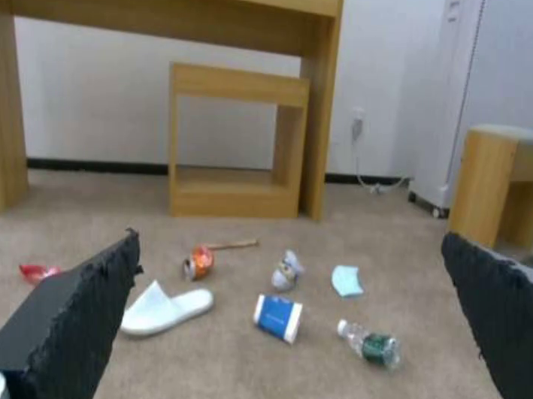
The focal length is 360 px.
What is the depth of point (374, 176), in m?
2.448
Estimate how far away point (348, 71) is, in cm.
222.1
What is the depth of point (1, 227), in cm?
128.8
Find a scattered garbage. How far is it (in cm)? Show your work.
Location: (379, 349)
Edges: (338, 334), (400, 356)
Size in pixels = √((400 − 338)² + (356 − 334)²) = 66 px
Physical size ≈ 15.7 cm
Depth = focal length × physical size ÷ size in pixels = 360 × 15.7 ÷ 66 = 85.6 cm
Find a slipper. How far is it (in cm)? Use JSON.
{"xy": [155, 312], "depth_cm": 90.5}
